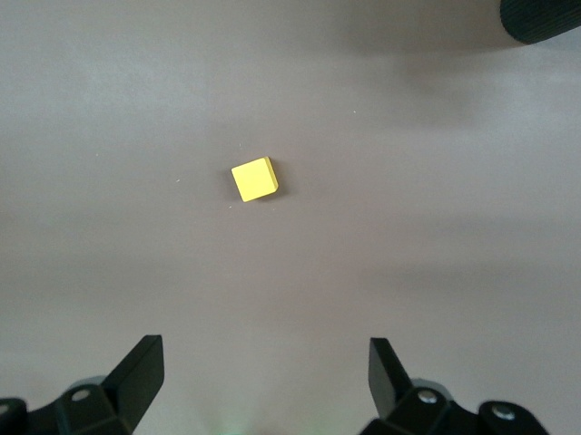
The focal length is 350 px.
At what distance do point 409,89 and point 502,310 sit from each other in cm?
37.1

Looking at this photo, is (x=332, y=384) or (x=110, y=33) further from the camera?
(x=332, y=384)

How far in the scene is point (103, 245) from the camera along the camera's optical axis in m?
0.57

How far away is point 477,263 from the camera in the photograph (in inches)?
21.06

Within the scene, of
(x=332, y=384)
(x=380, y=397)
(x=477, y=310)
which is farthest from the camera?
(x=332, y=384)

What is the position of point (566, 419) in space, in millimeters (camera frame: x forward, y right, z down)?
(586, 458, 336)

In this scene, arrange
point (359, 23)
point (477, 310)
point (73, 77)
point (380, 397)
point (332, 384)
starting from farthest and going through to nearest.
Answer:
point (332, 384) → point (477, 310) → point (73, 77) → point (359, 23) → point (380, 397)

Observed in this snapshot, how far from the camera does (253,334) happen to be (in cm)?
58.7

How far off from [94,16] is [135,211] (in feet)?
0.92

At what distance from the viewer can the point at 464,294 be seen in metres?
0.55

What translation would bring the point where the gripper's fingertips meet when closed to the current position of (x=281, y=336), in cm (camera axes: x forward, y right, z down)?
(42.1, -0.7, 13.7)

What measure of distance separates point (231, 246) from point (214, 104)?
0.21 metres

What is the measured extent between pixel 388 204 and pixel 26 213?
1.879ft

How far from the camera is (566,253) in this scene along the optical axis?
523mm

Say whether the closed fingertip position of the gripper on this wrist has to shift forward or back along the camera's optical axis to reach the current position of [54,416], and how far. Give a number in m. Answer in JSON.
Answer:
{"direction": "back", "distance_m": 0.063}

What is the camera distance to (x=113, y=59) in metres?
0.50

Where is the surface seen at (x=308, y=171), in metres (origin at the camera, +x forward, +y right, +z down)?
(0.520, 0.023, -0.070)

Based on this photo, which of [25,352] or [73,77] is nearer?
[73,77]

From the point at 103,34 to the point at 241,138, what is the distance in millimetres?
242

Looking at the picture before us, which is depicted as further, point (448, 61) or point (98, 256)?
point (98, 256)

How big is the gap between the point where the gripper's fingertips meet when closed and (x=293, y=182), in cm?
37.8

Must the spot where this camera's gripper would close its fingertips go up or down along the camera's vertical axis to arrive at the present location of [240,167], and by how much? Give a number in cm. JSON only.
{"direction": "up", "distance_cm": 13.0}

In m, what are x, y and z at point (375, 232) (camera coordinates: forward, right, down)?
(0.534, 0.125, 0.021)

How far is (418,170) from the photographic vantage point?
1.672 feet

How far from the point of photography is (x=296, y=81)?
49.1cm

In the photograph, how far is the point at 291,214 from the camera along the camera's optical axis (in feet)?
1.76

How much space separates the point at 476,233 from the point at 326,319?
26.7 centimetres
